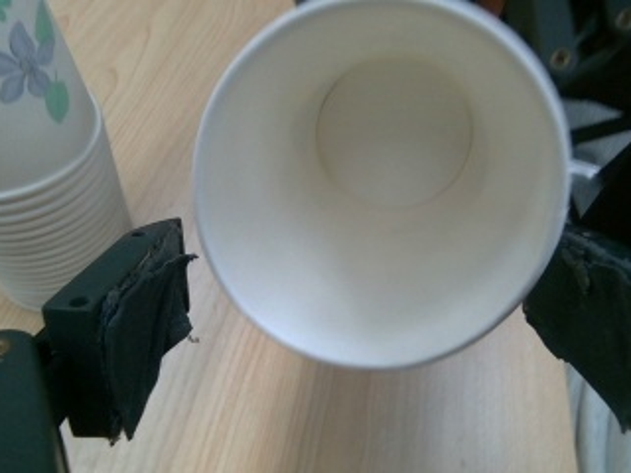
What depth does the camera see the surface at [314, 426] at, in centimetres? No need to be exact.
Depth: 21 centimetres.
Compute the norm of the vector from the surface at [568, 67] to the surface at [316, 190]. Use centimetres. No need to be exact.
The distance is about 9 centimetres.
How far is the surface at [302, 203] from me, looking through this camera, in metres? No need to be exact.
It's roughly 0.10 metres from the lens.
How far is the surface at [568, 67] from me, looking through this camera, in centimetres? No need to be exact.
Looks like 13 centimetres.
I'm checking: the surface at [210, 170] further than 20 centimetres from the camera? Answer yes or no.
No
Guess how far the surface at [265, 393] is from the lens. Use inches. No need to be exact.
Looks like 9 inches.
